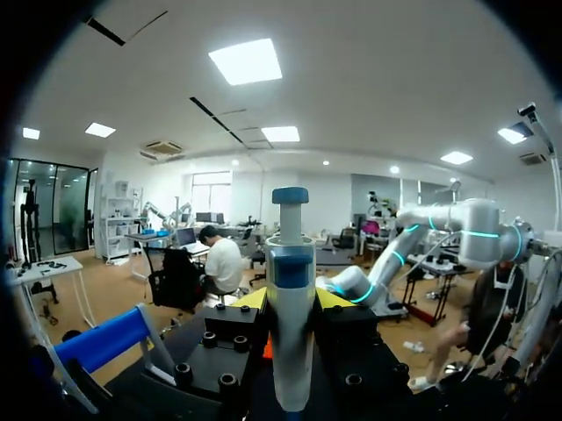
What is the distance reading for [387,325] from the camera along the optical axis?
1.72 m

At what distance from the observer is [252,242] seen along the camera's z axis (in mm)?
3814

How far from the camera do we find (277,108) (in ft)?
7.27

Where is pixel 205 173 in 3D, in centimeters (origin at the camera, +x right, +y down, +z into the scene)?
(-278.3, -154.2, 561.7)

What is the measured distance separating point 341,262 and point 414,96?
84.64 inches

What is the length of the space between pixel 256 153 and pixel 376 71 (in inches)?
121.43

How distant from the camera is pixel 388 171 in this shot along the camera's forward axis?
4513 millimetres

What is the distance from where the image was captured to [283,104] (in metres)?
2.13

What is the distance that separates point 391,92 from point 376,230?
4088 millimetres

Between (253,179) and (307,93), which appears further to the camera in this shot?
(253,179)

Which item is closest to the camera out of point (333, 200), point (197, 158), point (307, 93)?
point (307, 93)

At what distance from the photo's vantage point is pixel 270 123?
268.7 cm

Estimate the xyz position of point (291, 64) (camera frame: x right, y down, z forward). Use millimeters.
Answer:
(12, -1498, 1335)

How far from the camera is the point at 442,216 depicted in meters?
0.45

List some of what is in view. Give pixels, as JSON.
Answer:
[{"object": "pipette", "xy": [291, 298]}]

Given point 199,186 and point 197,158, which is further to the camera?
point 199,186

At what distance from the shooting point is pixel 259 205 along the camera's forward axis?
547.9 centimetres

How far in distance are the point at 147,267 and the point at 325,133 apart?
386.4cm
